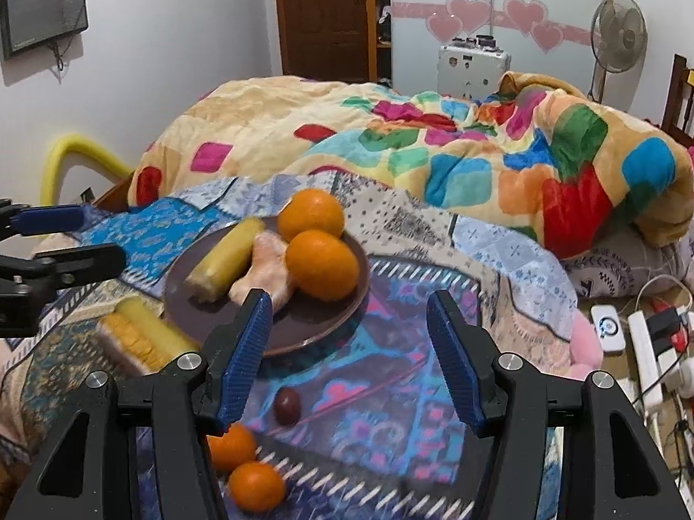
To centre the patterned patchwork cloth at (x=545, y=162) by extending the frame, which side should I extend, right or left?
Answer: right
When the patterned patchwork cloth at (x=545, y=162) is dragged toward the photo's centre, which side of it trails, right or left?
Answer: right
